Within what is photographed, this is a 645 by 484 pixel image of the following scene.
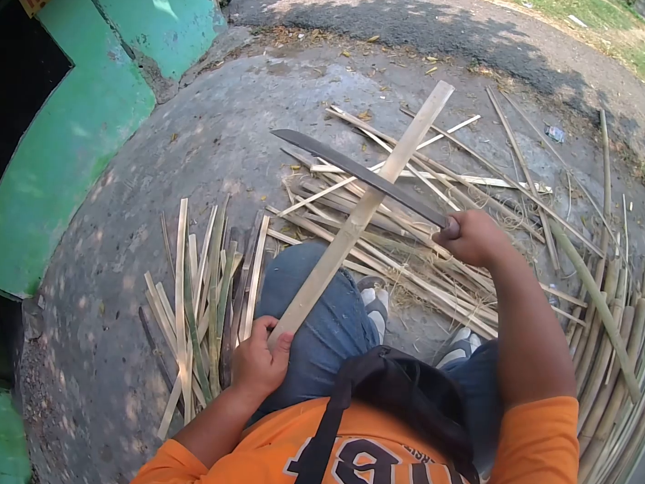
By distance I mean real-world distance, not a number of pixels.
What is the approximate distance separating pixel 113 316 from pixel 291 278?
3.140 feet

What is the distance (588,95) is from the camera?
847mm

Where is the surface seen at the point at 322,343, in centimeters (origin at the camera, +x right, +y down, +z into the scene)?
(-0.2, 15.4, 41.3)

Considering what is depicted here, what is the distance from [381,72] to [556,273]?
119.3 centimetres

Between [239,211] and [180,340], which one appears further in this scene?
[239,211]

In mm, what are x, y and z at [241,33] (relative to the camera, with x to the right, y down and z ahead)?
(-621, -1510, 1578)

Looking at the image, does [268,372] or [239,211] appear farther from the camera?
[239,211]

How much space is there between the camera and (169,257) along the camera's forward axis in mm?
926

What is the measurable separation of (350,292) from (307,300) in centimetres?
8.7

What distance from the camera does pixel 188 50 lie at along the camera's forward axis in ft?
4.797

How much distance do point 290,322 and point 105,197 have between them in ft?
4.443

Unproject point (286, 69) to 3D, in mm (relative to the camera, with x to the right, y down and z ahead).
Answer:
(-215, -954, 1344)

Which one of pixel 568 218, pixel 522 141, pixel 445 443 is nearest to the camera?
pixel 445 443

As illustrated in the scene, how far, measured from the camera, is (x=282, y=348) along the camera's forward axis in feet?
1.274

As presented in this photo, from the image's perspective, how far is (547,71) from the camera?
93.3 cm

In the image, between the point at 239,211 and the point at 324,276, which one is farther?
the point at 239,211

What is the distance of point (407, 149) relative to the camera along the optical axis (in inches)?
15.87

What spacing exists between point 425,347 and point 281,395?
0.496 meters

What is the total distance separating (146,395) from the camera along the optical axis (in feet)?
2.499

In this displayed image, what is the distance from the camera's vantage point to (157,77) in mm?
1309

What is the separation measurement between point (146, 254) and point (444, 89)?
1129 millimetres

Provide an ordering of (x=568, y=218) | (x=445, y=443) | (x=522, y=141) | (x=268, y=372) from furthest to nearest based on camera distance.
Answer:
(x=522, y=141)
(x=568, y=218)
(x=268, y=372)
(x=445, y=443)

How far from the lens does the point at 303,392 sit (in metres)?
0.403
